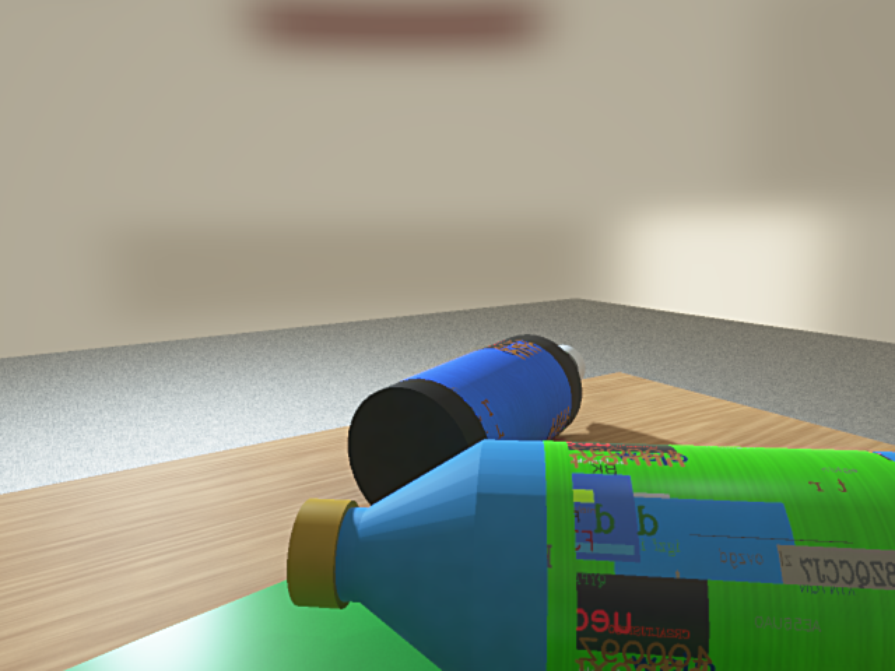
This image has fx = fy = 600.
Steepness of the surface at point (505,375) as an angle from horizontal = 35°
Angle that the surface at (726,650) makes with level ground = 86°
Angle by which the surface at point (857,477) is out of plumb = 75°
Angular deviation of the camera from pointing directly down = 79°
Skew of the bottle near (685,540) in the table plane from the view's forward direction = 83°
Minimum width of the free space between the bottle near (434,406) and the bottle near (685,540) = 3 cm
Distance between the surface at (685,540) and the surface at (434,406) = 12 cm
